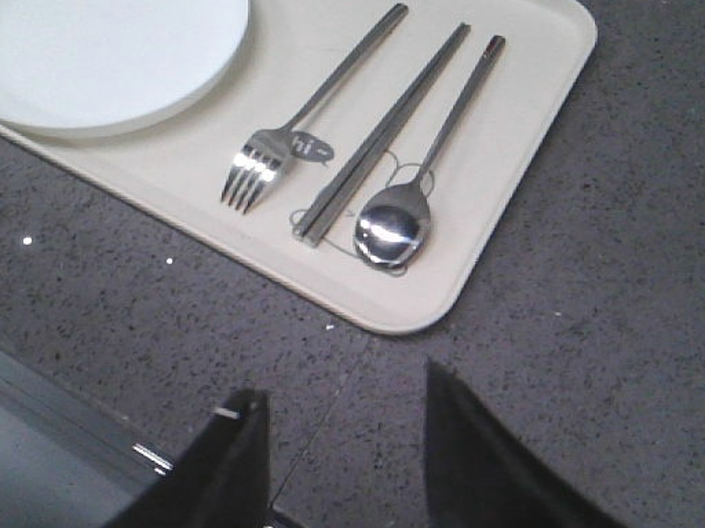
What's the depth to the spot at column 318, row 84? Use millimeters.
404mm

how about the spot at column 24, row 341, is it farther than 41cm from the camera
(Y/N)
N

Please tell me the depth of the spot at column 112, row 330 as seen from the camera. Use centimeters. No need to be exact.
32cm

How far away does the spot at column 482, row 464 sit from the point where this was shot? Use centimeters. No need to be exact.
9cm

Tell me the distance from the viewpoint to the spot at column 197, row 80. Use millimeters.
389mm

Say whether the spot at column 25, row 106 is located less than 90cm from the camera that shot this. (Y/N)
Y

